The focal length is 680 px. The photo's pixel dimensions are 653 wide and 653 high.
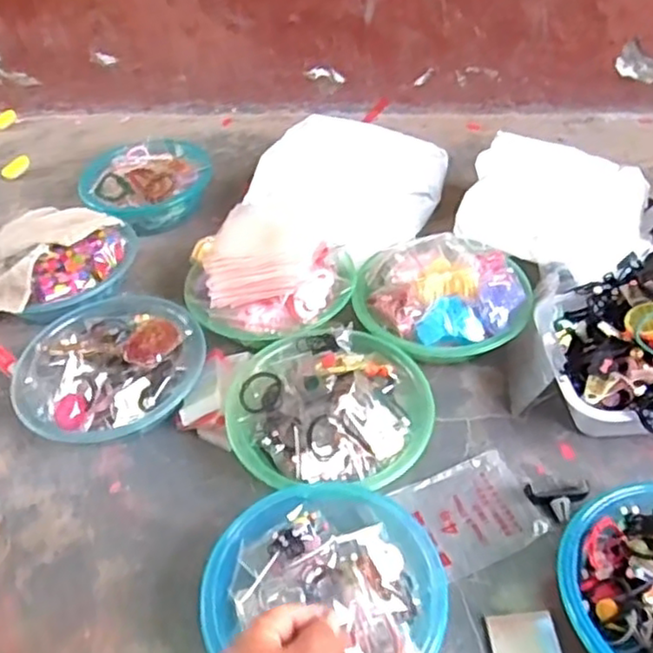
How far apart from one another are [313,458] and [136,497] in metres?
0.22

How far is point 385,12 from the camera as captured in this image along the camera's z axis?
1.32 meters

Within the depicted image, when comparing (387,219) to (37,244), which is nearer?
(37,244)

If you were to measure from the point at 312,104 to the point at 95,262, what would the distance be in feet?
2.25

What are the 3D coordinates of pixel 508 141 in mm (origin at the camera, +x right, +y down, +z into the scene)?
(294, -299, 1093)

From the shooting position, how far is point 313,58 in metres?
1.40

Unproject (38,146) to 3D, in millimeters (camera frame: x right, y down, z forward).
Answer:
(-609, -381, 1429)

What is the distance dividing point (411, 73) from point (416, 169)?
12.56 inches

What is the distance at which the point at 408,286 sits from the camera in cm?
90.0

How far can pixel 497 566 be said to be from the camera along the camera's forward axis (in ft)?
2.33

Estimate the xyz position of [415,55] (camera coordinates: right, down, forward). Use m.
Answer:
(0.181, -0.553, 1.376)

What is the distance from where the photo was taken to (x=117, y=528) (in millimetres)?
775

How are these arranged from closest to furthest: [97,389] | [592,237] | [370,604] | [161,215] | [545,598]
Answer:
[370,604] → [545,598] → [97,389] → [592,237] → [161,215]

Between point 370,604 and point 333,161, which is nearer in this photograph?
point 370,604

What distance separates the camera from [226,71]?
145.2 centimetres

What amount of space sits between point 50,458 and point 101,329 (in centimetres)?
17.8

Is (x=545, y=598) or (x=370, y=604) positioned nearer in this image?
(x=370, y=604)

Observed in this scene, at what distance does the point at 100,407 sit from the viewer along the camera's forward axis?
0.82 meters

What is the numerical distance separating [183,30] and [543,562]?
1.23 m

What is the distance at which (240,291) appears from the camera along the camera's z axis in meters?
0.87

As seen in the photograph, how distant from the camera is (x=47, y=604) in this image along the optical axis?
71.3cm

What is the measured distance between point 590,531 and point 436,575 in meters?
0.16

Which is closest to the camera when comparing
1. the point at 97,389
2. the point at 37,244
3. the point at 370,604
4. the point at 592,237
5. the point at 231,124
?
the point at 370,604
